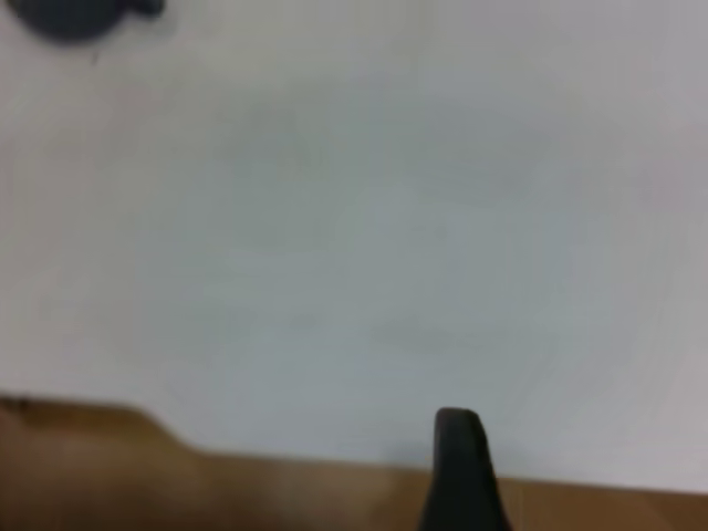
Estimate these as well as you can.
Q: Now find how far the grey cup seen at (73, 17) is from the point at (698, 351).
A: 0.500 m
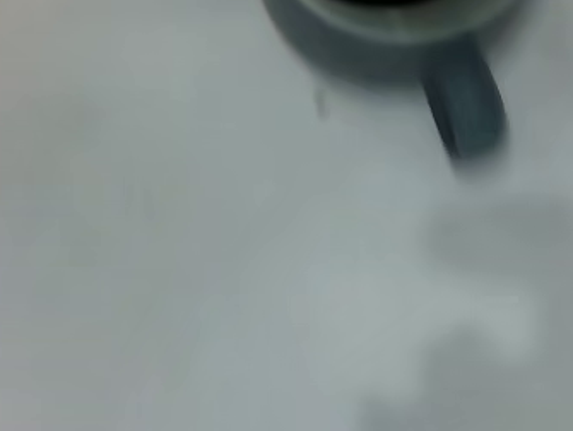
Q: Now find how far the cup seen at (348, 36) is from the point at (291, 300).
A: 0.118 m
